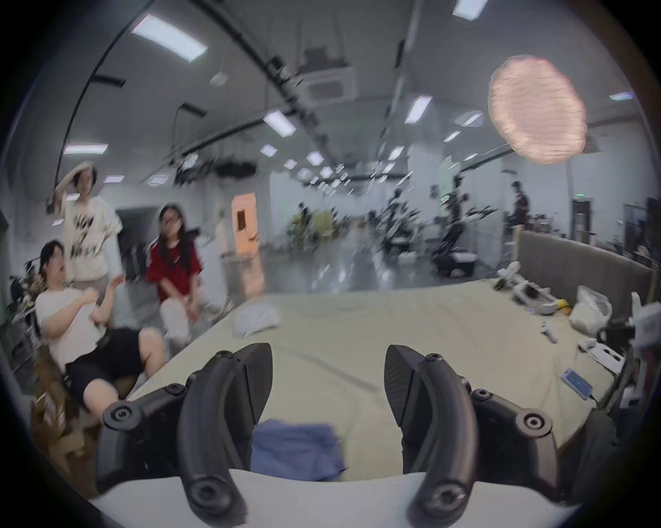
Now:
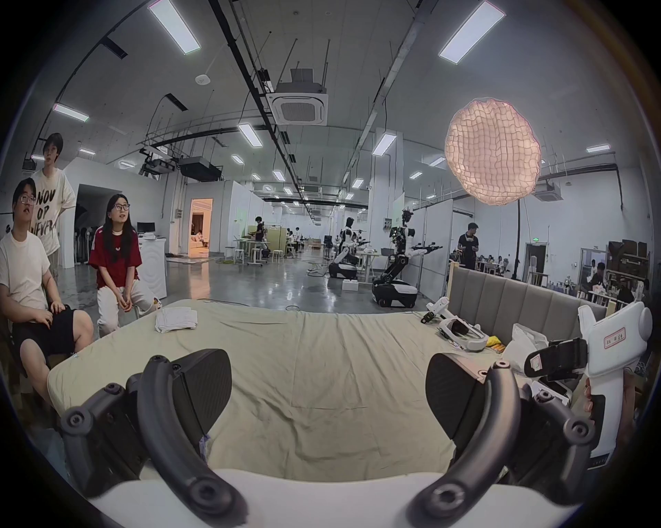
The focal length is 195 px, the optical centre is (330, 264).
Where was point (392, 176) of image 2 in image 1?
[429, 142]
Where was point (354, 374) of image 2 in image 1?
[453, 347]
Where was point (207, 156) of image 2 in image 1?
[239, 154]
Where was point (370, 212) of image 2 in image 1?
[412, 180]
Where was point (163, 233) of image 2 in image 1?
[210, 236]
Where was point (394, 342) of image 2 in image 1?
[477, 312]
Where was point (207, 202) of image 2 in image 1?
[247, 198]
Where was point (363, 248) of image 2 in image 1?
[414, 219]
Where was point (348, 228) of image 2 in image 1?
[396, 201]
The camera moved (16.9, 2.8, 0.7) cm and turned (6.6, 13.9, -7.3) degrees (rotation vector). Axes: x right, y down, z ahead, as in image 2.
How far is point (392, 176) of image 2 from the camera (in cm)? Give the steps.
In image 1: (429, 142)
Lens distortion: too large to triangulate
Depth by eye ≈ 593.9 cm
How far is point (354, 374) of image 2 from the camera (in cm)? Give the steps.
In image 1: (453, 347)
Lens distortion: too large to triangulate
Depth by eye ≈ 61.2 cm
